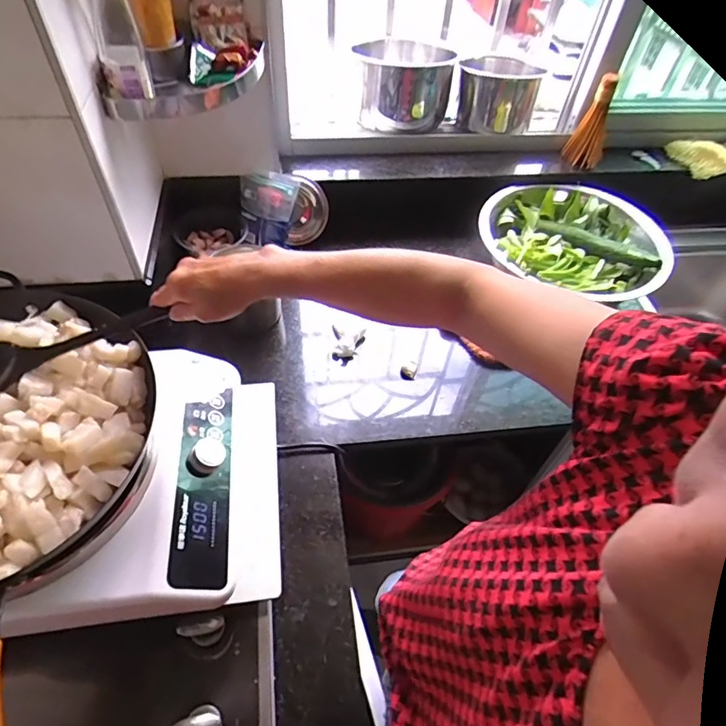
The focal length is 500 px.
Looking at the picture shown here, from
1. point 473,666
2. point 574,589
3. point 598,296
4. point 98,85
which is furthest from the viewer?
point 598,296

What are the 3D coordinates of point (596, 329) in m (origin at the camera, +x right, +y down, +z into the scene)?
(0.154, -0.022, 0.326)

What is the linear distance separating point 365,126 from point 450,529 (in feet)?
3.35

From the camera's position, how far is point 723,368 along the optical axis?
0.26m

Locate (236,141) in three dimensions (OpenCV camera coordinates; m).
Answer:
(-0.244, -0.427, 0.956)

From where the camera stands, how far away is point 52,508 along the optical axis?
1.485 ft

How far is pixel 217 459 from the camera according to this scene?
0.57 meters

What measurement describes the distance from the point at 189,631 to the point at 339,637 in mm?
169

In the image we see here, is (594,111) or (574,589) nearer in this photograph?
(574,589)

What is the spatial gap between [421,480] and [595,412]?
0.82m

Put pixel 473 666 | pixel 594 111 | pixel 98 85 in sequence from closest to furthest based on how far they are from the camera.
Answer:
pixel 473 666
pixel 98 85
pixel 594 111

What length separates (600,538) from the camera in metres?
0.28

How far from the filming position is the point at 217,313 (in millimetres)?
483

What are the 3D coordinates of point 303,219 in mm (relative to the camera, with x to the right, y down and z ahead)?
(-121, -292, 1005)

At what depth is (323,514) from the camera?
26.58 inches

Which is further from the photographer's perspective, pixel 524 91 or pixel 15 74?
pixel 524 91

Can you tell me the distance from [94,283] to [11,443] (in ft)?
1.17

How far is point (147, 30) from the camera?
0.67 metres

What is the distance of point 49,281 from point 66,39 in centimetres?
33.9

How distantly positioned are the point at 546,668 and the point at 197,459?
0.42 metres

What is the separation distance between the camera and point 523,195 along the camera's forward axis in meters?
1.05

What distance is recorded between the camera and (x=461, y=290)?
433 millimetres

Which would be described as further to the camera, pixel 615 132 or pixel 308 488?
pixel 615 132
